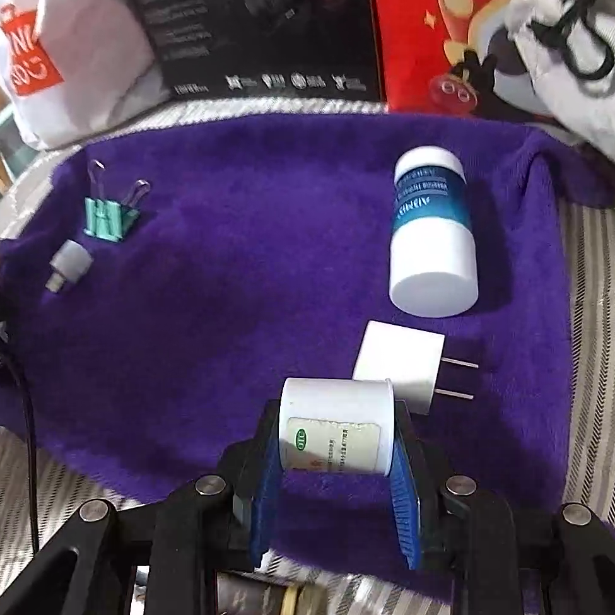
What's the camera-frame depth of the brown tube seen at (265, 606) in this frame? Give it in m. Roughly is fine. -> ~0.11 m
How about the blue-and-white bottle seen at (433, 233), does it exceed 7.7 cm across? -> nope
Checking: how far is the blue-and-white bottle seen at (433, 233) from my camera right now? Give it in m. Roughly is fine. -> ~0.14 m
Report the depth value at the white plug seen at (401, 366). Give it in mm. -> ~131 mm
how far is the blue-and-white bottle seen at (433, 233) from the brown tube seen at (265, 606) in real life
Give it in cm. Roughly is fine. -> ~16 cm
